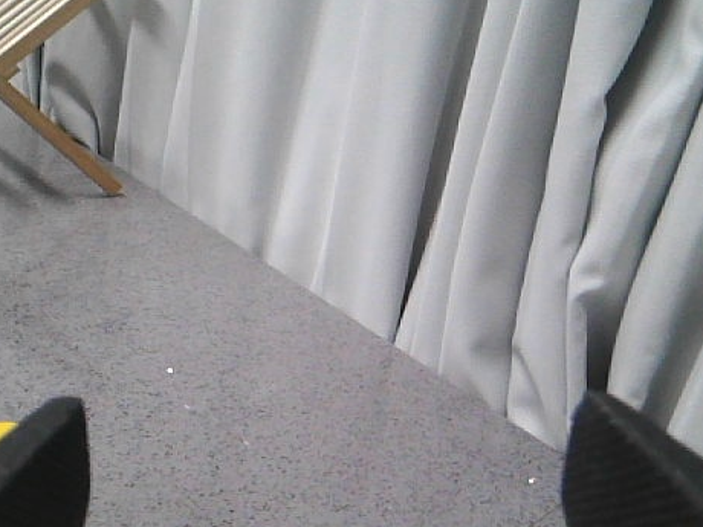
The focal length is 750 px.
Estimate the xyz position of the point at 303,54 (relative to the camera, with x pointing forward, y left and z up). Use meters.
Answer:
(0.730, 0.047, 0.206)

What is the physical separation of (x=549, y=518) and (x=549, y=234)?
0.18 meters

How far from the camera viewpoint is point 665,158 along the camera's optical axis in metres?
0.45

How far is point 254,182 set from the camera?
77.5 centimetres

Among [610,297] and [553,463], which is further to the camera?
[553,463]

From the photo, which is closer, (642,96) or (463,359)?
(642,96)

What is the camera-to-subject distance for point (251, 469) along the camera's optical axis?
0.47 meters

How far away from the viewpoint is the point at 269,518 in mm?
435

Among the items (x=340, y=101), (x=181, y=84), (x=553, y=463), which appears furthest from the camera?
(x=181, y=84)

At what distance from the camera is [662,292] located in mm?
470

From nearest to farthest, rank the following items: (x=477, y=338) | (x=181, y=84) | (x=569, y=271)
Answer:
(x=569, y=271) → (x=477, y=338) → (x=181, y=84)

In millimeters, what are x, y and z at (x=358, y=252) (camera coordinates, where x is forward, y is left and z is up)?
(672, -6, 10)

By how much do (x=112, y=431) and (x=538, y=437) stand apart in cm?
30.7

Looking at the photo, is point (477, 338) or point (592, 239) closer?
point (592, 239)

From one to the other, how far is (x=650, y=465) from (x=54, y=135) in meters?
0.78

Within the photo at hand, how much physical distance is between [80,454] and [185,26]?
2.506ft

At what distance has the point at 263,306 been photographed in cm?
67.8

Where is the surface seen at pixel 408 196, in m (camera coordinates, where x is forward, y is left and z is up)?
(0.630, -0.048, 0.057)

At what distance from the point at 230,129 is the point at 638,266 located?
44.7 cm

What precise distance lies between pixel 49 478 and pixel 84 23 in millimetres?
928

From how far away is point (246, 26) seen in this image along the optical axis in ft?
2.39

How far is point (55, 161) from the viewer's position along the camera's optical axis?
92.0 centimetres

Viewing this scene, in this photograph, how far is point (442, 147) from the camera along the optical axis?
624 millimetres
